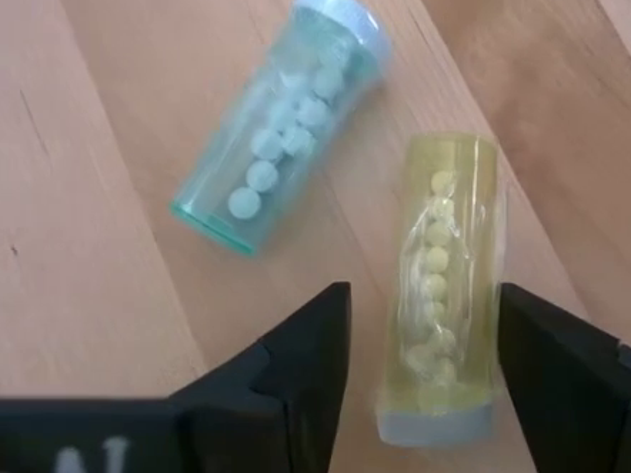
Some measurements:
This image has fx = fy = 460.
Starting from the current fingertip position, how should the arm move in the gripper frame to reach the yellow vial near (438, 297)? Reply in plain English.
Approximately 0.2 cm right, 0.4 cm up and 0.2 cm back.
